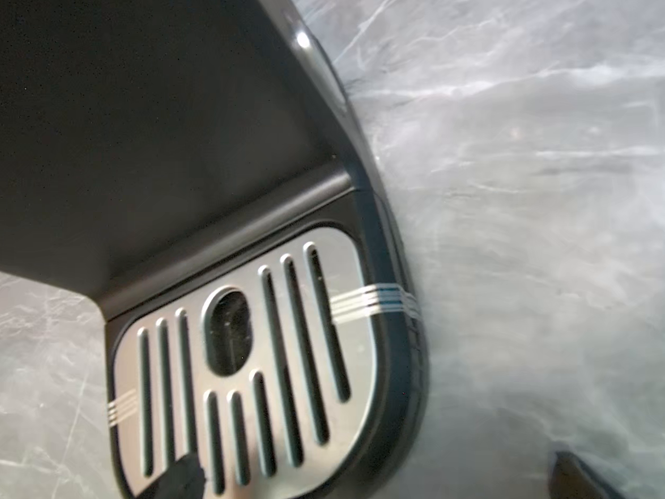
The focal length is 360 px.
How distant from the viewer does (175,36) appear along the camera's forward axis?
89mm

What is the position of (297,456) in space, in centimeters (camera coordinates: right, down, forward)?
(-0.9, 5.5, 10.0)

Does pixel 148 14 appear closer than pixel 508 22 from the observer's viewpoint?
Yes

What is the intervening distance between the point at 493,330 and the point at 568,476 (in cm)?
4.1

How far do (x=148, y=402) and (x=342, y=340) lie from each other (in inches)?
2.98

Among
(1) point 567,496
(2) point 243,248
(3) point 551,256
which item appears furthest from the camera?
(2) point 243,248

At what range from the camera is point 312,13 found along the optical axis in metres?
0.20

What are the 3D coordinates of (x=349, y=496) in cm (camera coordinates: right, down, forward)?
(0.5, 6.4, 9.5)

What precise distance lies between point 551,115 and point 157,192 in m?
0.14

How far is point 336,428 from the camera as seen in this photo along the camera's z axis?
9.5 cm

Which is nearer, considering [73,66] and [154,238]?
[73,66]

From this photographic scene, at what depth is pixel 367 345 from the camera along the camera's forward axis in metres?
0.10

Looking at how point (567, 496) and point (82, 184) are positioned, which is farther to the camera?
point (82, 184)

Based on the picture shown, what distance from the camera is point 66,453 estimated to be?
17.1cm

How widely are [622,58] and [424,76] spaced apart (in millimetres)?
71

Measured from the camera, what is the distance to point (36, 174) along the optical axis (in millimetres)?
109

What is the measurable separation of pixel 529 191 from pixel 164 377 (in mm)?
139

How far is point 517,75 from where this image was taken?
13.1 centimetres

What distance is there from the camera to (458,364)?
0.353 feet

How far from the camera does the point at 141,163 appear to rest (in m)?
0.11

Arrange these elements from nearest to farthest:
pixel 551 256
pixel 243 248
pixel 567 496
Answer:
pixel 567 496 < pixel 551 256 < pixel 243 248

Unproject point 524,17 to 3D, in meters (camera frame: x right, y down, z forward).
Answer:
(0.077, -0.086, 0.138)

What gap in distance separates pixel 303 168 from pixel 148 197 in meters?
0.05
